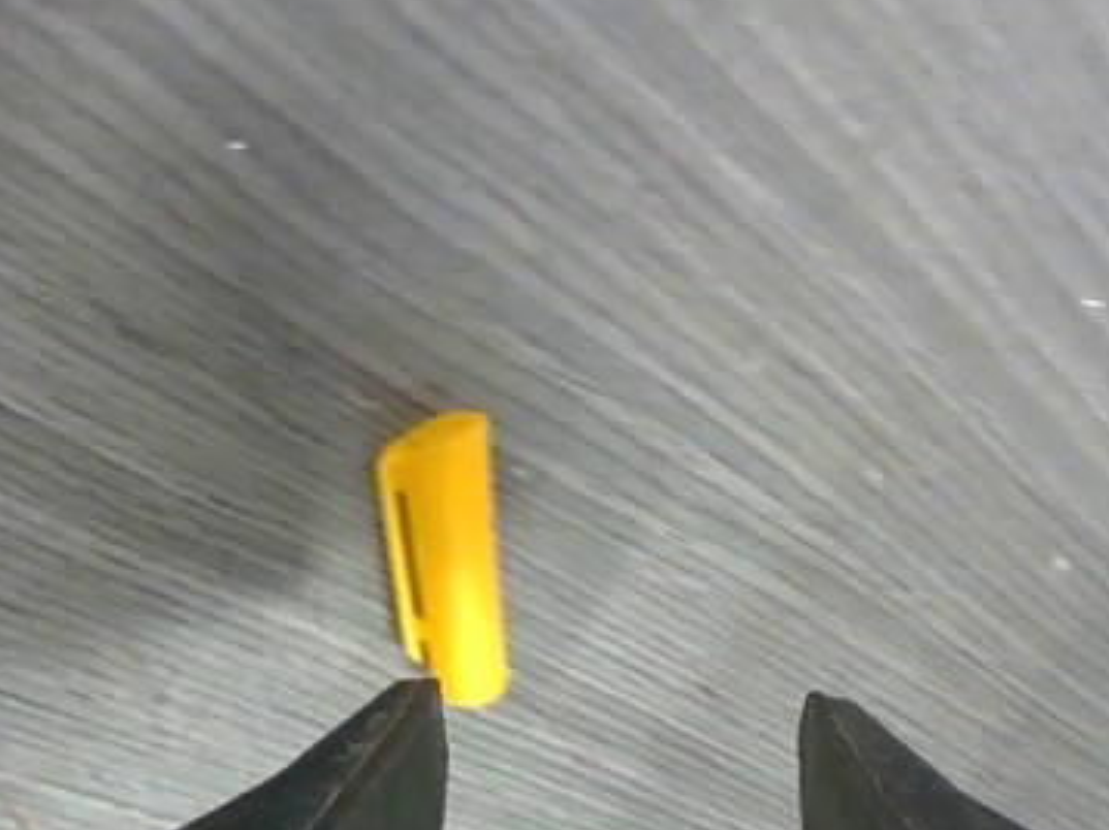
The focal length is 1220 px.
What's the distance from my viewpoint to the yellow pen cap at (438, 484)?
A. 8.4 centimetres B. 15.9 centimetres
B
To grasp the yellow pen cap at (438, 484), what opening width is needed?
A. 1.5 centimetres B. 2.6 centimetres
A
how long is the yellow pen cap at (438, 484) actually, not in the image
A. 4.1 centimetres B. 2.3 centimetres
A
